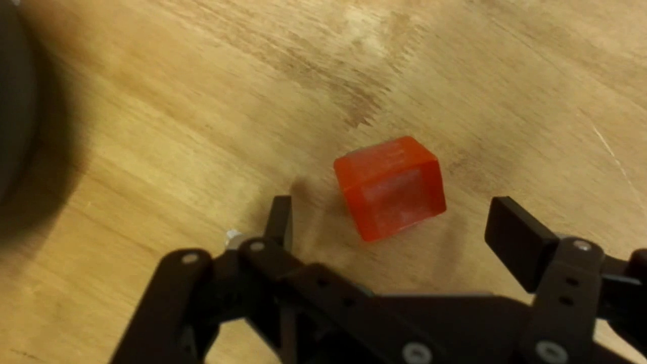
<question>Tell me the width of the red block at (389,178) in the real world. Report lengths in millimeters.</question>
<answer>40 mm, roughly.</answer>
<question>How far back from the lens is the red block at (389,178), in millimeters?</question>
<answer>I'd estimate 148 mm.</answer>
